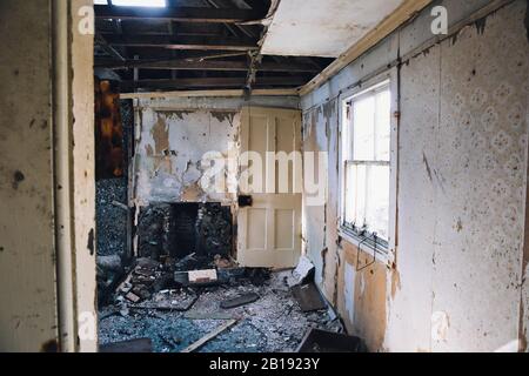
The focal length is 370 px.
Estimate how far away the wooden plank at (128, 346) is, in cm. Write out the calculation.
Edges: (98, 346), (152, 345)
Physical span ≈ 33.8 cm
Span in the image = √((152 − 98)² + (346 − 345)²) = 54 px
Distance from the camera = focal length × physical span / span in the image = 370 × 33.8 / 54 = 231.6 cm
